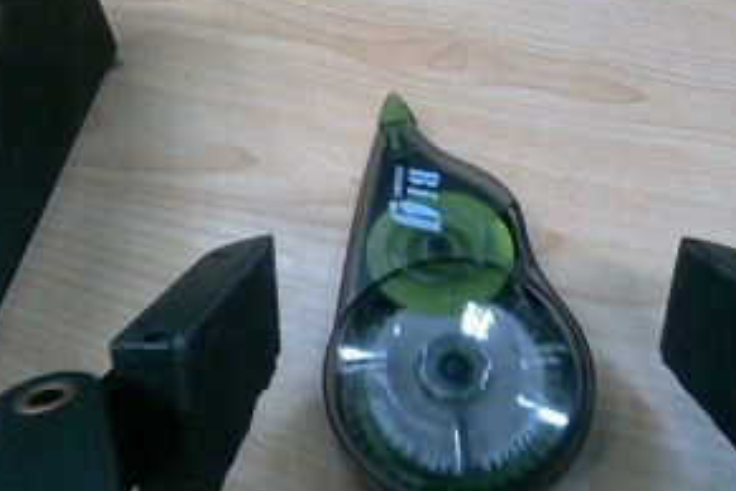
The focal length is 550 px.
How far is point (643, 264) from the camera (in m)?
0.127
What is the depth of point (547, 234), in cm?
13.2
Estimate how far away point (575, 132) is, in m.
0.151
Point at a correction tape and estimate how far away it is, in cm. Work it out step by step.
Position in the image: (459, 380)
Edge pixels: (342, 291), (582, 340)
Span in pixels = √((582 − 342)² + (340 − 291)²) = 245 px
True span ≈ 4.8 cm
Depth = focal length × true span ÷ span in pixels = 550 × 4.8 ÷ 245 = 10.8 cm
